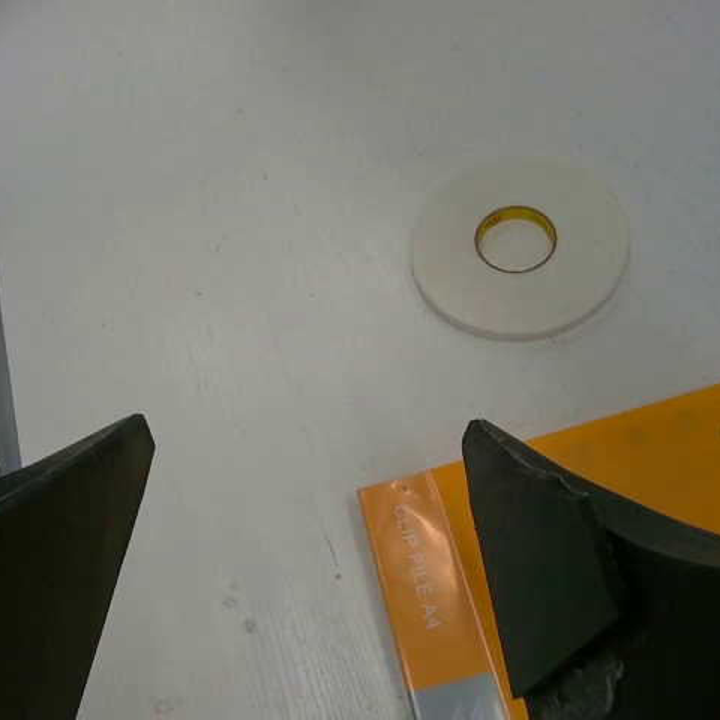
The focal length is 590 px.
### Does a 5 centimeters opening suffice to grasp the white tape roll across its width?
nope

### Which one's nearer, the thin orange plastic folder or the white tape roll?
the thin orange plastic folder

